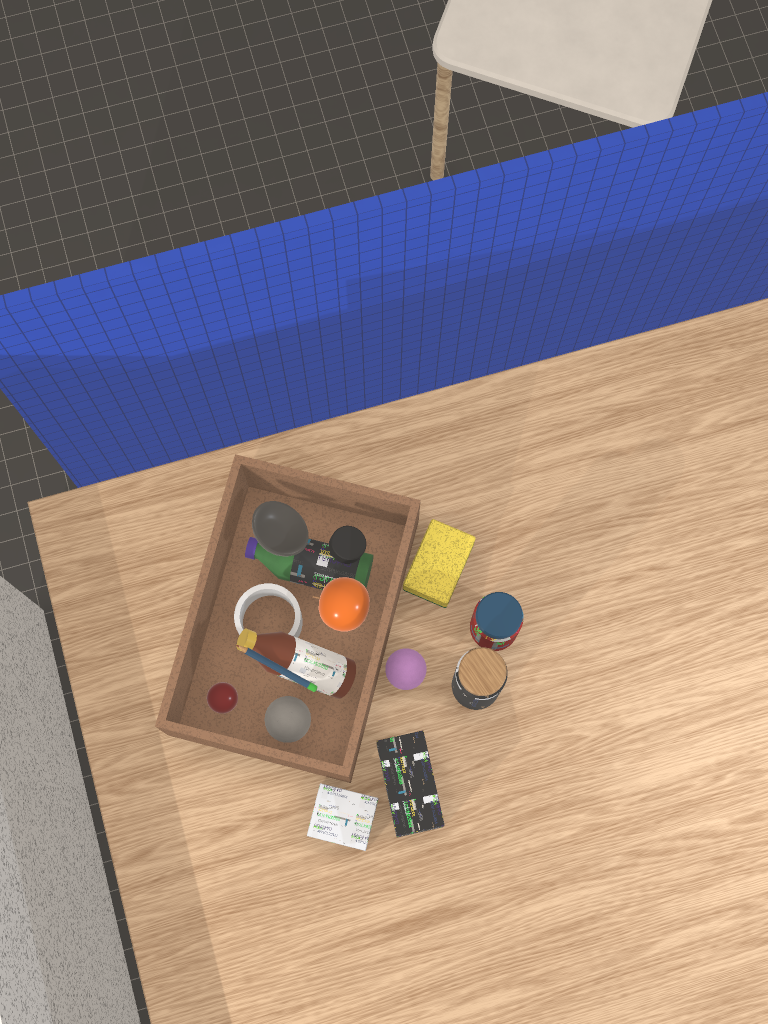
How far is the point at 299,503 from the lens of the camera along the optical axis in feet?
6.773

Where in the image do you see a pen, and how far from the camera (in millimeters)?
(278, 668), 1898 millimeters

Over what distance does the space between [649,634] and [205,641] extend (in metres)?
0.621

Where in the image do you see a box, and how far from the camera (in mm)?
(342,817), 1930 mm

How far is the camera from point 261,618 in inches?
79.66

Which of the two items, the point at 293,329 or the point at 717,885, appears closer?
the point at 717,885

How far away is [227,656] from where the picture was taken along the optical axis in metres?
2.010

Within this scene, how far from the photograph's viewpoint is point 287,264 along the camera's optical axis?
2043 millimetres

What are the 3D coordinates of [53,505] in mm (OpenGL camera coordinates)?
(-474, 9, -2067)

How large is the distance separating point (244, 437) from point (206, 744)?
34.83 inches

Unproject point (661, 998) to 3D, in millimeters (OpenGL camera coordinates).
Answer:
(366, -641, -1901)

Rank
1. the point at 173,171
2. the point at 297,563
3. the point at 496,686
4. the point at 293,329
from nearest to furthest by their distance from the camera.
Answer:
1. the point at 496,686
2. the point at 297,563
3. the point at 293,329
4. the point at 173,171

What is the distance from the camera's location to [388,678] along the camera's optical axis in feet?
6.465

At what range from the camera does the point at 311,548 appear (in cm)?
198.5

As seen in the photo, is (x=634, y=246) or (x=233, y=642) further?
(x=634, y=246)

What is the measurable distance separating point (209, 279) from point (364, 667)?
58.3 cm

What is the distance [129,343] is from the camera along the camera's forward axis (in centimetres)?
214.9

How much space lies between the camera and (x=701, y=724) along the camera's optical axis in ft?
6.528

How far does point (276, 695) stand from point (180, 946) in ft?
1.163
